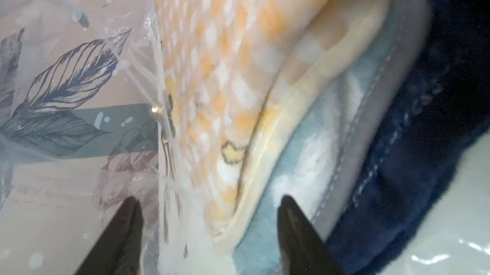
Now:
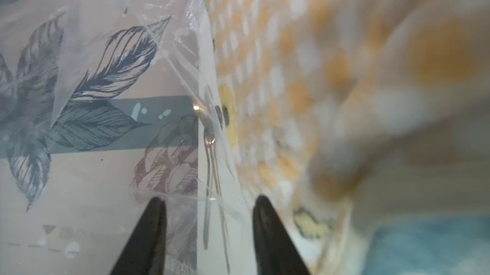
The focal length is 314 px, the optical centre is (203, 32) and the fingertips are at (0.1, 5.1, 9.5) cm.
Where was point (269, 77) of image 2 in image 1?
[190, 58]
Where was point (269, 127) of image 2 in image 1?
[192, 95]
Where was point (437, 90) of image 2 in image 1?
[277, 40]
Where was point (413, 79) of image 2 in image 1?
[266, 38]
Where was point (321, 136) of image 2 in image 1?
[218, 89]
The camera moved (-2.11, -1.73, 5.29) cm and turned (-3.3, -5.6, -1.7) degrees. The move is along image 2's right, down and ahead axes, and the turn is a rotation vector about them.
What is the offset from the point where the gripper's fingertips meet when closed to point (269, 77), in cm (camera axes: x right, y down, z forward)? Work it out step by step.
In image 1: (190, 58)
Lens distortion: small
Corrected for the turn = (190, 58) rotated by (3.3, 5.6, 1.7) degrees = (220, 40)
Shift in x = 220 - 269 = -49 px
Pixels from centre = 220 - 203 = 17 px
Depth = (focal length × move right - pixels from centre × move ahead) / shift = (314 × (-2.11) - 17 × 5.29) / (-49) = (-662.54 - 89.93) / (-49) = -752.47 / (-49) = 15.4 cm
Right of the camera = (x - centre x) × depth / focal length = (269 - 203) × 15.4 / 314 = 3.2 cm
Down from the camera = (y - centre y) × depth / focal length = (77 - 32) × 15.4 / 314 = 2.2 cm
From the fingertips = (right, down, depth) - fingertips = (3.2, 2.2, 15.4) - (0.1, 5.1, 9.5) = (3.1, -2.9, 5.9) cm
Is that point where the fingertips would close? no
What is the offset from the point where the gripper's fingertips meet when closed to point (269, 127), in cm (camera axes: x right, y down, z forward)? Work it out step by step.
In image 1: (192, 95)
Lens distortion: small
Corrected for the turn = (192, 95) rotated by (3.3, 5.6, 1.7) degrees = (221, 77)
Shift in y = 77 - 127 = -50 px
Pixels from centre = 77 - 32 = 45 px
Depth = (focal length × move down - pixels from centre × move ahead) / shift = (314 × (-1.73) - 45 × 5.29) / (-50) = (-543.22 - 238.05) / (-50) = -781.27 / (-50) = 15.6 cm
Right of the camera ≈ 3.3 cm
Down from the camera ≈ 4.4 cm
From the fingertips = (right, down, depth) - fingertips = (3.3, 4.4, 15.6) - (0.1, 5.1, 9.5) = (3.2, -0.7, 6.1) cm
Is that point where the fingertips would close? no
